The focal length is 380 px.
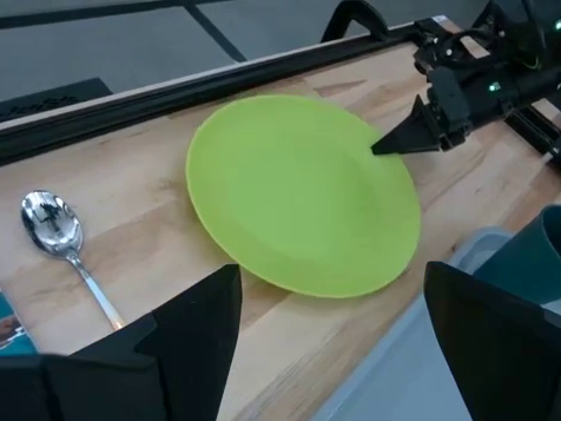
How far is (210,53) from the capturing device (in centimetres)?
187.0

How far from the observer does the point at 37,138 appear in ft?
1.089

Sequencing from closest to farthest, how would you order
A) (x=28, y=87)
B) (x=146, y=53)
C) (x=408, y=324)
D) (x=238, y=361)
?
1. (x=238, y=361)
2. (x=408, y=324)
3. (x=28, y=87)
4. (x=146, y=53)

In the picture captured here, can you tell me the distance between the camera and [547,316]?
69 millimetres

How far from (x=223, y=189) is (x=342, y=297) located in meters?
0.150

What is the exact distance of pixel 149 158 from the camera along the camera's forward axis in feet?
1.210

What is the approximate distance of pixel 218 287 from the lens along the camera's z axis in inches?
3.47

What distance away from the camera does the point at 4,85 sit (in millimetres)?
1414

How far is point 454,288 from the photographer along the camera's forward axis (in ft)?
0.285

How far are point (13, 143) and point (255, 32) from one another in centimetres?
197.5

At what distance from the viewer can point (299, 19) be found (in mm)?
2303

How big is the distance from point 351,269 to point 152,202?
191 millimetres

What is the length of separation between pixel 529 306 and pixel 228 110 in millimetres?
380

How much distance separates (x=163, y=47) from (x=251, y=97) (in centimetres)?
154.6

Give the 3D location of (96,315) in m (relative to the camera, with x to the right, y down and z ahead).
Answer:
(-0.133, 0.076, 0.281)

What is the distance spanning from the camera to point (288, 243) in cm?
35.6

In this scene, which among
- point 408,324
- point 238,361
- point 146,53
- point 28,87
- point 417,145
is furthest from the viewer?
point 146,53

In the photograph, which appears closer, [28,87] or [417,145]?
[417,145]

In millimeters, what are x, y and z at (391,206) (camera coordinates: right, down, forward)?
(122, -4, 412)

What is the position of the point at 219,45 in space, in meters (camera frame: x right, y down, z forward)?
(-0.302, -0.827, 1.930)

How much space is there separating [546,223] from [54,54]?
5.910ft

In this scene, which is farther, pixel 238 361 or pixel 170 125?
pixel 170 125

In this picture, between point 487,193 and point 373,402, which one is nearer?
point 373,402
